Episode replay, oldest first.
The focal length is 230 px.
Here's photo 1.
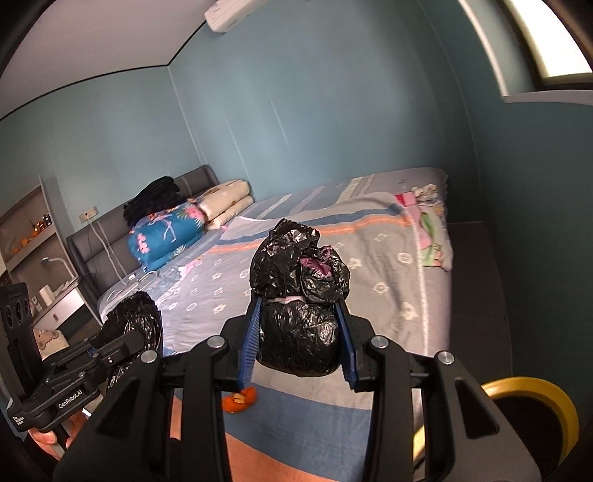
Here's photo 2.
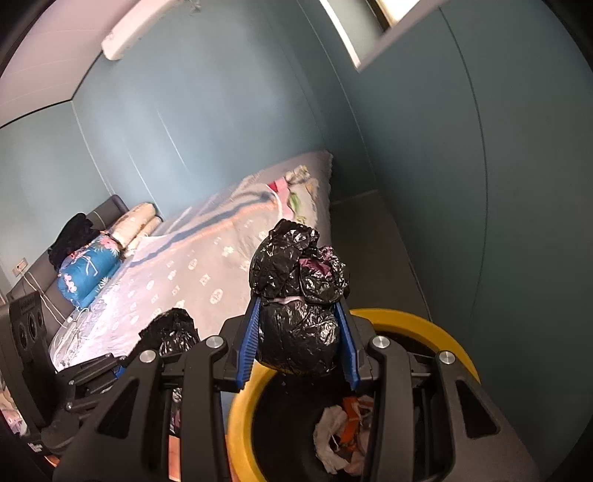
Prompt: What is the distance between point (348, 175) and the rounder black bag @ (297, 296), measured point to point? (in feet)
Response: 5.7 ft

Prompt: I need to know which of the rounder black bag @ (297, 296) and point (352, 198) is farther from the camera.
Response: Point (352, 198)

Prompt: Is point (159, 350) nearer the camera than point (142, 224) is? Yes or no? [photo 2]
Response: Yes

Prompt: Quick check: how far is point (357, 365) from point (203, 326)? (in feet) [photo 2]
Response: 1.7 ft

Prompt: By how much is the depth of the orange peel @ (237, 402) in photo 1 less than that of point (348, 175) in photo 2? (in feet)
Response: 4.5 ft

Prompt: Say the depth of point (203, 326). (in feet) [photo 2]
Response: 1.6 ft

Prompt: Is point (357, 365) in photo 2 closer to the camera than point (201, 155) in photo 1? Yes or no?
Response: Yes

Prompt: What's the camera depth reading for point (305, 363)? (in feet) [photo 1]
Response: 0.3 ft

